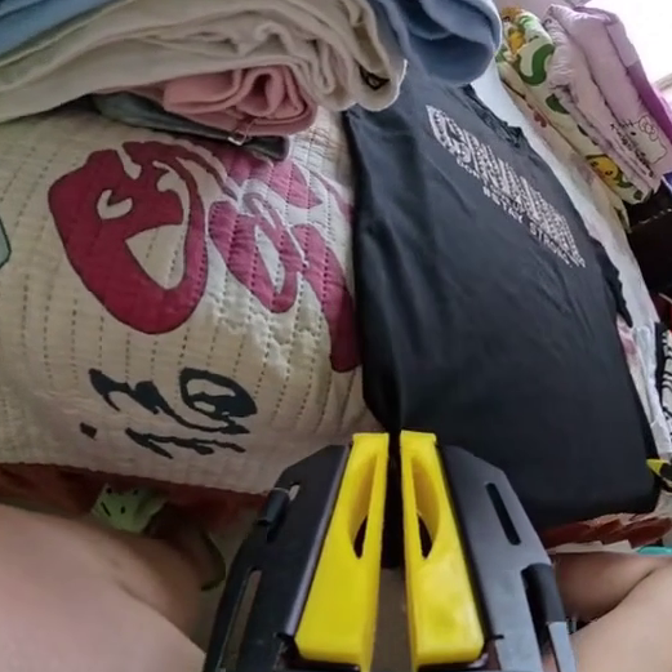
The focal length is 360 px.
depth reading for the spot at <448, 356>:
23.8 centimeters
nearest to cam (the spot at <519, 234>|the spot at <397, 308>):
The spot at <397, 308>
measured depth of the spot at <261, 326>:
18.5 centimeters
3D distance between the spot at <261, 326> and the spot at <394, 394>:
8.2 centimeters
